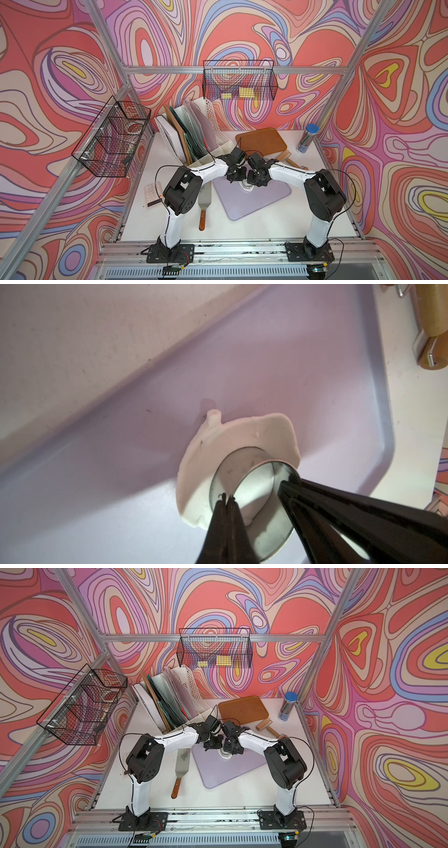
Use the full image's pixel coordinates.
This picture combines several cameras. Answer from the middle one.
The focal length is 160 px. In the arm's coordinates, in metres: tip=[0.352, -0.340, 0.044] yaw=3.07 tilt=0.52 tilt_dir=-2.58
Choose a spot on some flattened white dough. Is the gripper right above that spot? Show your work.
Flattened white dough: pixel (242, 434)
Where the gripper would land: (214, 493)
Error right in the image ~ 0.022 m
Error up in the image ~ 0.039 m
Image right, in the arm's axes = (cos(yaw), sin(yaw)) = (cos(3.07), sin(3.07)) = (-0.997, 0.072)
Image up, in the arm's axes = (-sin(yaw), cos(yaw)) = (-0.072, -0.997)
Move = error right * image right + error up * image up = 0.022 * (-0.997, 0.072) + 0.039 * (-0.072, -0.997) = (-0.025, -0.037) m
New position = tip + move = (0.352, -0.340) + (-0.025, -0.037) = (0.327, -0.377) m
Length of the move = sqrt((-0.025)**2 + (-0.037)**2) = 0.045 m
Lined up (within 0.02 m)? 0.045 >= 0.02, so no
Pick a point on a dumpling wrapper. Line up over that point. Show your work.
Dumpling wrapper: pixel (252, 495)
Where the gripper would land: (214, 493)
Error right in the image ~ 0.033 m
Error up in the image ~ -0.010 m
Image right, in the arm's axes = (cos(yaw), sin(yaw)) = (cos(3.07), sin(3.07)) = (-0.997, 0.072)
Image up, in the arm's axes = (-sin(yaw), cos(yaw)) = (-0.072, -0.997)
Move = error right * image right + error up * image up = 0.033 * (-0.997, 0.072) + (-0.010) * (-0.072, -0.997) = (-0.032, 0.012) m
New position = tip + move = (0.352, -0.340) + (-0.032, 0.012) = (0.320, -0.328) m
Length of the move = sqrt((-0.032)**2 + 0.012**2) = 0.034 m
Lined up already (within 0.02 m)? 0.034 >= 0.02, so no
